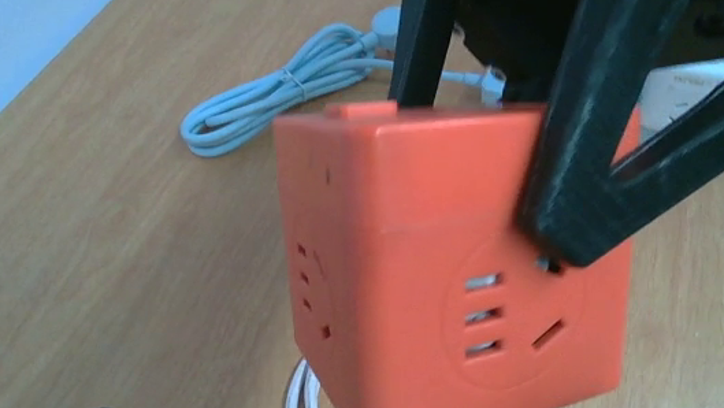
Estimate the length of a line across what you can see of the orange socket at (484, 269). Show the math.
True span ≈ 7.3 cm
Edge pixels: (290, 290), (630, 254)
Span in the image = √((630 − 290)² + (290 − 254)²) = 342 px
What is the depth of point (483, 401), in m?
0.099
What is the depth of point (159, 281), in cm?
37.2
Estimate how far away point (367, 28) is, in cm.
49.6
